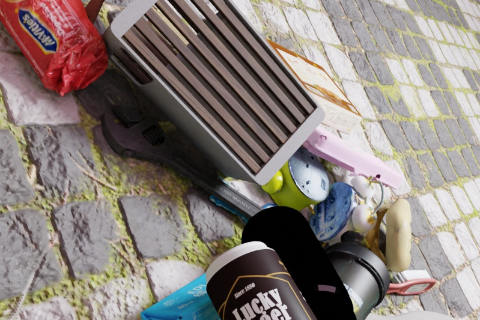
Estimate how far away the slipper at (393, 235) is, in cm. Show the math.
Edge pixels: (397, 199), (396, 272)
True size across the view ≈ 10.7 cm
Size in the image = √((397 − 396)² + (272 − 199)²) = 73 px
Focal length ≈ 550 px
Depth = focal length × true size ÷ size in the image = 550 × 10.7 ÷ 73 = 80.6 cm
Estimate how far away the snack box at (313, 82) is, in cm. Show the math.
Edge pixels: (277, 43), (346, 133)
True size across the view ≈ 17.7 cm
Size in the image = √((346 − 277)² + (133 − 43)²) = 113 px
Depth = focal length × true size ÷ size in the image = 550 × 17.7 ÷ 113 = 86.2 cm
